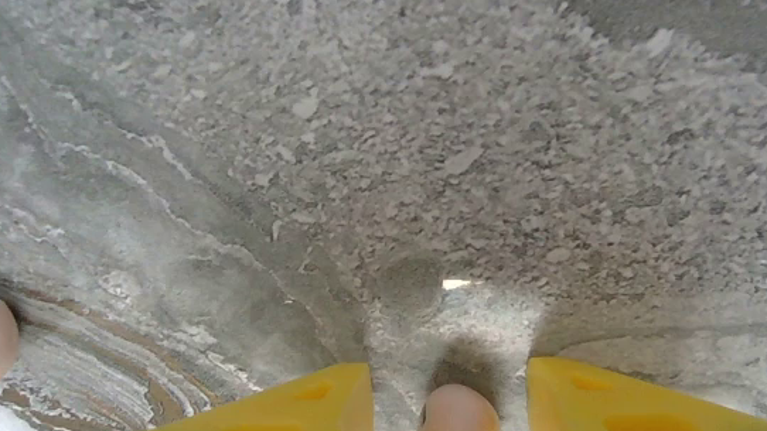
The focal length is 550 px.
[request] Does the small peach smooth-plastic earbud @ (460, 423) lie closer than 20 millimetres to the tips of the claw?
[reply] yep
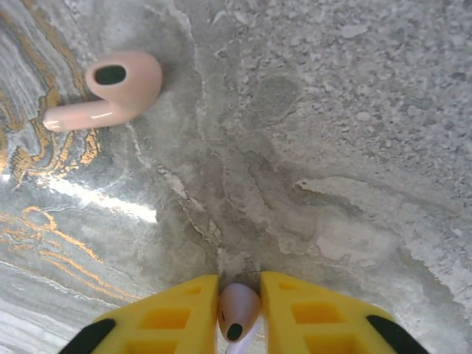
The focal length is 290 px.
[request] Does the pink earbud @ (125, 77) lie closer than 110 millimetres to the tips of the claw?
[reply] yep
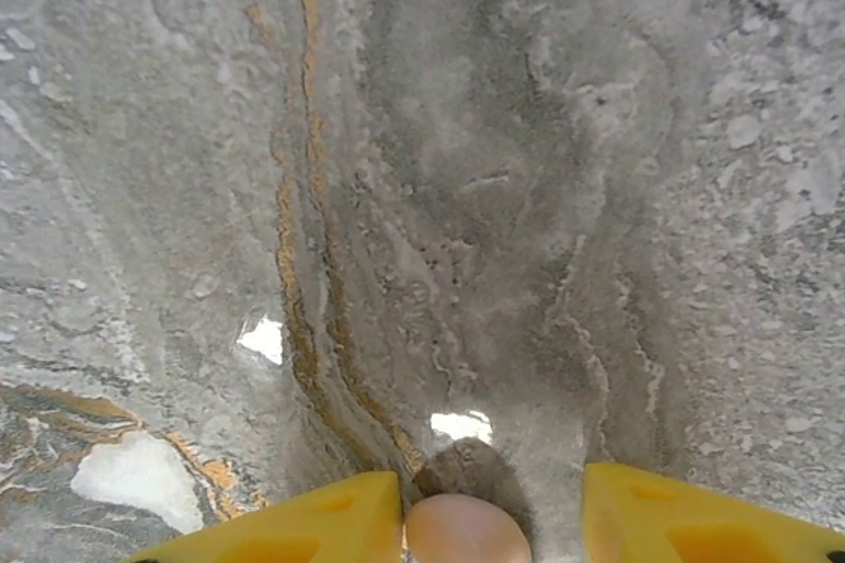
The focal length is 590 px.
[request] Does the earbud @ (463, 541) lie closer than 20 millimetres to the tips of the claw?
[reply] yep
